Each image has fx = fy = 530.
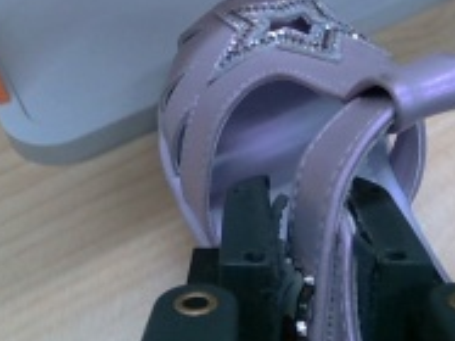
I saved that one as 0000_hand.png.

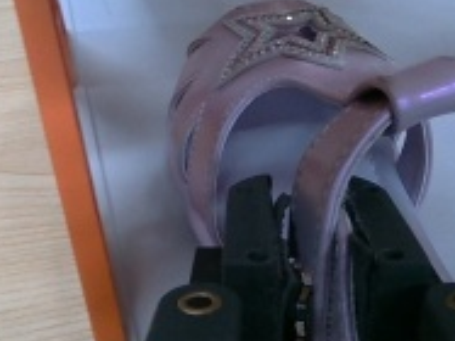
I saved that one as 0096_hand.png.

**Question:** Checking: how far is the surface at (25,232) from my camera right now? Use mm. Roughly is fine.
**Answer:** 166

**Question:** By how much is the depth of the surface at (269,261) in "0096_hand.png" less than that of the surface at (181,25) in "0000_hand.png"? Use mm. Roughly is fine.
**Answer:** 151

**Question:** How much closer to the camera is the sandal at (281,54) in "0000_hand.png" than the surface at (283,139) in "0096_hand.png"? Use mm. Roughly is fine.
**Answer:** 39

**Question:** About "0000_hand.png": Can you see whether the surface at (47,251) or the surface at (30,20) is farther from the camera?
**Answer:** surface at (30,20)

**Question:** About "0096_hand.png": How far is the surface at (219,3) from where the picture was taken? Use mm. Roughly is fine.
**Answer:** 244

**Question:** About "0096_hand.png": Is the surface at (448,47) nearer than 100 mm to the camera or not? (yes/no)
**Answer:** No

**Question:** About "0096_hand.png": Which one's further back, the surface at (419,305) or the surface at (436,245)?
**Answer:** surface at (436,245)

